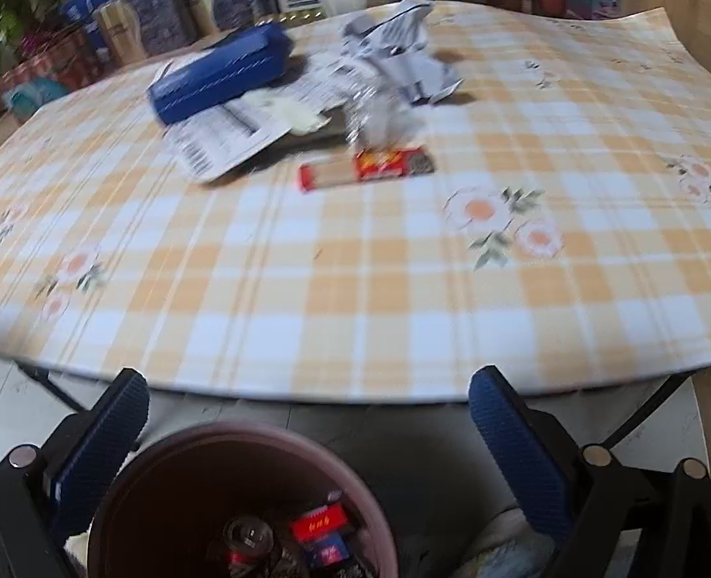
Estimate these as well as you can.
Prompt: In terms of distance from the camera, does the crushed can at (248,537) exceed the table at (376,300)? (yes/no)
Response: Yes

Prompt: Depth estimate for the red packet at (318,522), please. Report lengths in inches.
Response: 14.8 in

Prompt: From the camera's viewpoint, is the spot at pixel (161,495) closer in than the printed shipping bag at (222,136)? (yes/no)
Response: No

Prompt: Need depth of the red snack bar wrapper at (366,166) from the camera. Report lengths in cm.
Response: 24.1 cm

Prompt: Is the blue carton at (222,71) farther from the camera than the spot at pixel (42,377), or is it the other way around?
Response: The spot at pixel (42,377)

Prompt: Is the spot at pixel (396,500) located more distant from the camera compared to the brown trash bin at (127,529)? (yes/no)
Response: Yes

